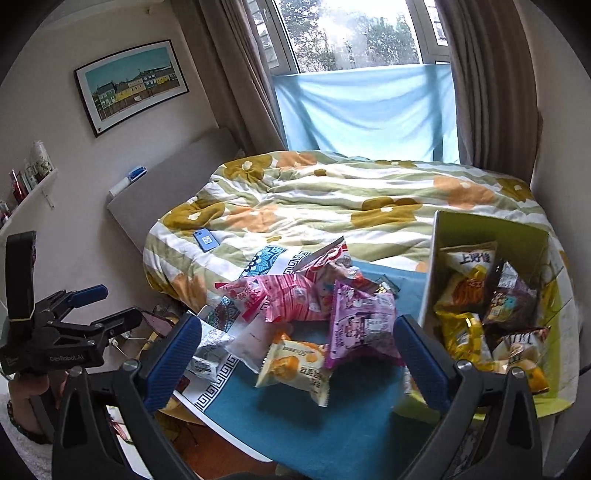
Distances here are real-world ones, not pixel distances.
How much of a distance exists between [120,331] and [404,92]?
1.577m

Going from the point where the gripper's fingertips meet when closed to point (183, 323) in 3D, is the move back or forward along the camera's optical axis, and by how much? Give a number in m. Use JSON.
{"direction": "back", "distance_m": 0.035}

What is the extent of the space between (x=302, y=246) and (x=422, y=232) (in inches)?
16.99

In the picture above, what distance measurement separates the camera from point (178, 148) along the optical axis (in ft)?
4.131

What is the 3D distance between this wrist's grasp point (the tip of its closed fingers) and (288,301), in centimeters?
23.9

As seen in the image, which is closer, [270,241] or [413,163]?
[270,241]

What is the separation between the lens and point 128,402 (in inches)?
1.77

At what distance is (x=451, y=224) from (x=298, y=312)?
0.306 m

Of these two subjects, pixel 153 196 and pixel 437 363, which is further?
pixel 153 196

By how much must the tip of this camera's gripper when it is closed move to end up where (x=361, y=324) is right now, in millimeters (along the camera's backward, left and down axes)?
(-155, -86, 60)

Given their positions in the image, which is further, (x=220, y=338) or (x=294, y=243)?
(x=294, y=243)

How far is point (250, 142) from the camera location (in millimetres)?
1538

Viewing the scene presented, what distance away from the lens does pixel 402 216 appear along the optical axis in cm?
76.7

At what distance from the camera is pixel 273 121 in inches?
53.71

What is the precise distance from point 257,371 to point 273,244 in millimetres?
602

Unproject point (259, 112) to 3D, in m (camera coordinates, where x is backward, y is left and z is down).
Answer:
(-1.305, 0.244, -0.941)

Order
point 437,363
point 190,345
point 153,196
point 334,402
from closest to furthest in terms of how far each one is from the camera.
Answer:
point 437,363, point 190,345, point 334,402, point 153,196

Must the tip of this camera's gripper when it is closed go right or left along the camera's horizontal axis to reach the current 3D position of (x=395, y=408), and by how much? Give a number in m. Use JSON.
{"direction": "right", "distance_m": 0.128}

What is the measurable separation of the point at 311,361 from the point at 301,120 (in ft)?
5.287

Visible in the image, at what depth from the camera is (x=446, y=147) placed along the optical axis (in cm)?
112.7

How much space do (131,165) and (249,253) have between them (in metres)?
0.939

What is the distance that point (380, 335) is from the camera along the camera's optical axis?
10.68 inches

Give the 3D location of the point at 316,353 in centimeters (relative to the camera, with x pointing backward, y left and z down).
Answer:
(-29.4, -2.9, 14.1)

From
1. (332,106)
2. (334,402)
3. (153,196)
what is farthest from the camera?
(332,106)

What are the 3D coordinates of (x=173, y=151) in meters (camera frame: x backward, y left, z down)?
(-1.230, 0.802, -0.661)

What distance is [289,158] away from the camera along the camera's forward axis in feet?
4.283

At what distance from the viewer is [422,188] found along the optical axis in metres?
0.833
